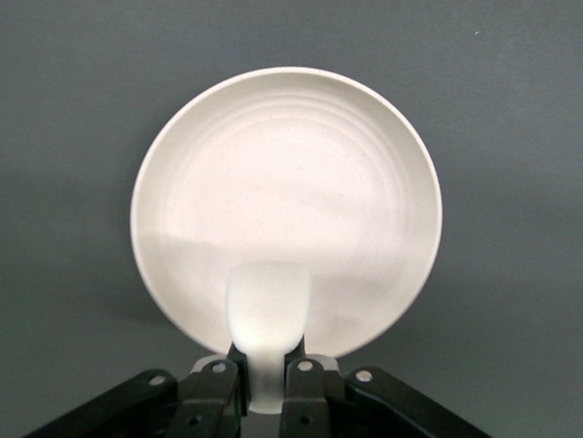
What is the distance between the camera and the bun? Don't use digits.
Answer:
not in frame
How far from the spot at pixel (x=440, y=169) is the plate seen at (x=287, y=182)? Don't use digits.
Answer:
eleven centimetres
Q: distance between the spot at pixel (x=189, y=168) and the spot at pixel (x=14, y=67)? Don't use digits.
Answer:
twelve centimetres
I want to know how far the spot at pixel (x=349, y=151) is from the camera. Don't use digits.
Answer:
twenty-three centimetres
